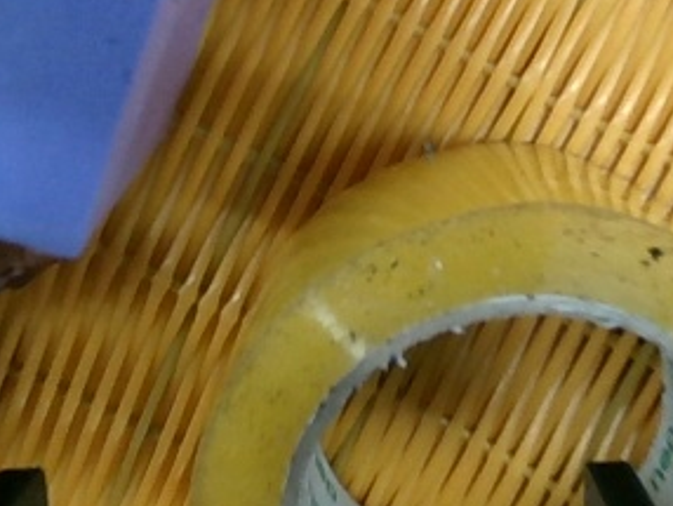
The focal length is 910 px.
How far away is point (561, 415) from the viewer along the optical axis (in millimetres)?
197

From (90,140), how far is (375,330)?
5.0 cm

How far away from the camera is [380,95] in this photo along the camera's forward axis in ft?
0.583

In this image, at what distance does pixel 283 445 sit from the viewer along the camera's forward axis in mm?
148

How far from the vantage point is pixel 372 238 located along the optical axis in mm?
141

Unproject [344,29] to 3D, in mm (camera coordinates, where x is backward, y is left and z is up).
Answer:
(-174, -2, 44)

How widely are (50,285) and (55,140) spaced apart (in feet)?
0.249

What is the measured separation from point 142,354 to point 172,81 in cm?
6.4

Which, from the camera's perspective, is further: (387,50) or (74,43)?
(387,50)

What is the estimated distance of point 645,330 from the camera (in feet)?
0.456

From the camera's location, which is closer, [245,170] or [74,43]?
[74,43]

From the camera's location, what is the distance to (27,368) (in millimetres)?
198

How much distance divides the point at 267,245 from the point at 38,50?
0.258ft

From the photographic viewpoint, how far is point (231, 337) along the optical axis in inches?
7.68

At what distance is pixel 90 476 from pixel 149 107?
0.097 m

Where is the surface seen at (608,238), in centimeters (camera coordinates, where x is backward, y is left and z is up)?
(-13.5, -4.1, 0.2)

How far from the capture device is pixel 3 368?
0.650 ft

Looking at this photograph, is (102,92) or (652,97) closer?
(102,92)

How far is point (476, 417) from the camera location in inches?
7.84

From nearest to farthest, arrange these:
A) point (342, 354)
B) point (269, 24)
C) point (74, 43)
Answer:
point (74, 43) → point (342, 354) → point (269, 24)

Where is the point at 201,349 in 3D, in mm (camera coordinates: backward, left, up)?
(-196, 28, -20)

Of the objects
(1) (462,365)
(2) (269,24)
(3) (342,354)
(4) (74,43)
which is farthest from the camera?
(1) (462,365)

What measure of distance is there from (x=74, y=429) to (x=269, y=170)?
0.071 meters
